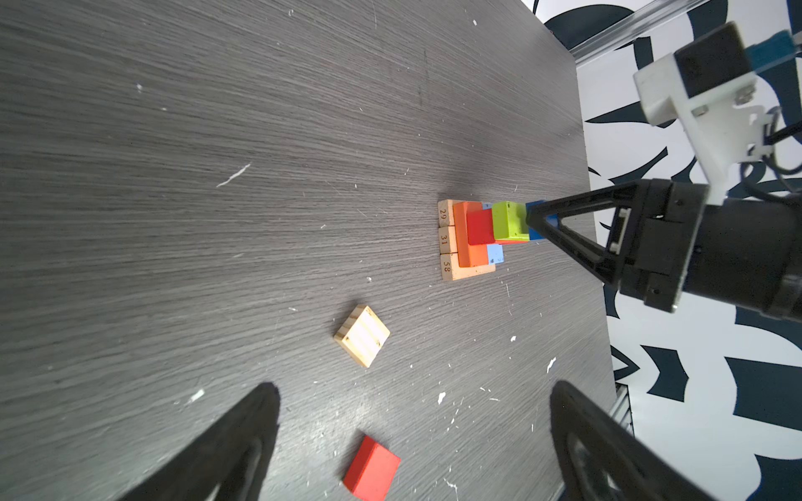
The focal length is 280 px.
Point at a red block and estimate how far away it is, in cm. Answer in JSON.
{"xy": [374, 465], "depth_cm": 19.6}
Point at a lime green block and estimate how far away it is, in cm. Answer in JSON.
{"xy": [511, 228], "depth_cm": 23.2}
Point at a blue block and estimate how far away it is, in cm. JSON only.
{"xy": [494, 256], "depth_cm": 28.6}
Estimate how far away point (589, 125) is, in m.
0.66
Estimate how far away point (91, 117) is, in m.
0.13
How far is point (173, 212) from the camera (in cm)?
14.9
